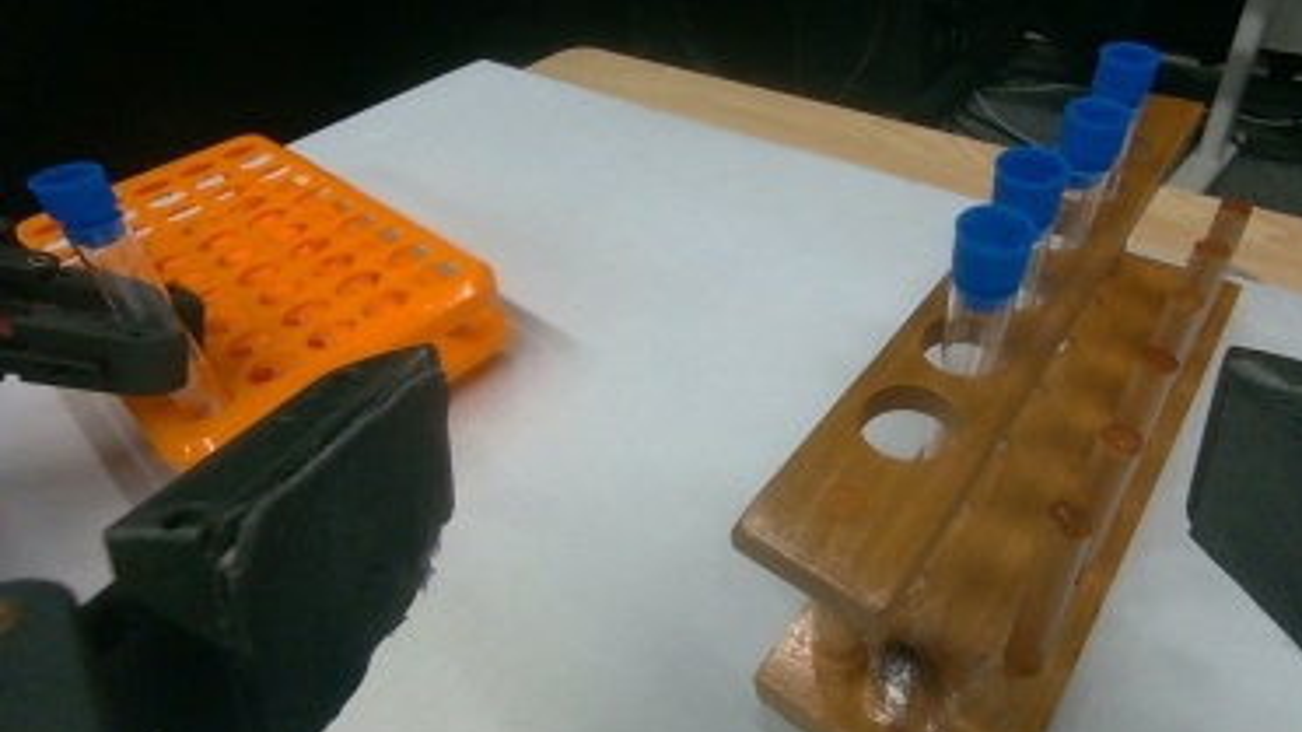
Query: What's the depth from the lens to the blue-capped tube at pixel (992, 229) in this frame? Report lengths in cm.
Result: Roughly 16.1 cm from the viewpoint.
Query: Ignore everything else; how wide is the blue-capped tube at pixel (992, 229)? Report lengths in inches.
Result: 0.5 in, roughly.
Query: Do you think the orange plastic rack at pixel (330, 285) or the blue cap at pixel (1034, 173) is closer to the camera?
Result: The blue cap, by the look of it.
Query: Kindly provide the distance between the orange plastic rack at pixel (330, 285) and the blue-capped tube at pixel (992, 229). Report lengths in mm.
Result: About 259 mm.
